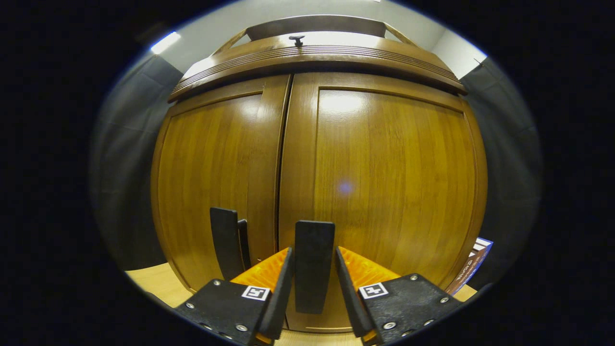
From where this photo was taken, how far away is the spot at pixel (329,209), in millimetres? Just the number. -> 150
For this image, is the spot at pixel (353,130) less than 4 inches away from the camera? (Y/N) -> N.
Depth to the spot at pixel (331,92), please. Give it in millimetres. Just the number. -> 160
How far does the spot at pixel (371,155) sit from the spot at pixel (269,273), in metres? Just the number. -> 0.154
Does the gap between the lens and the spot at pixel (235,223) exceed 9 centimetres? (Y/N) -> Y.
